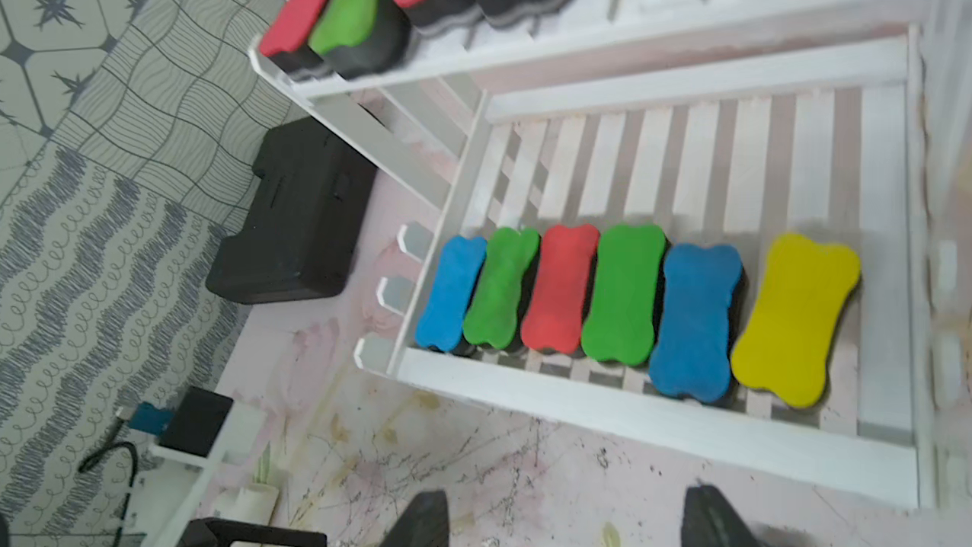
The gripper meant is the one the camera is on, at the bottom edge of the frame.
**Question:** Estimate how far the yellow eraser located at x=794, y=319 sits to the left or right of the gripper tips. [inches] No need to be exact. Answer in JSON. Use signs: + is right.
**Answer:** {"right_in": 4}

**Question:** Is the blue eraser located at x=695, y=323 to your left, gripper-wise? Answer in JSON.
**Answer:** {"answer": false}

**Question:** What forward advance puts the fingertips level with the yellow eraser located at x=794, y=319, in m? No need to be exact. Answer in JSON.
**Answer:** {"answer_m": 0.12}

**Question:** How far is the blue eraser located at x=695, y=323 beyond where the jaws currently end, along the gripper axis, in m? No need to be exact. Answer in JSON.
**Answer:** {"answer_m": 0.14}

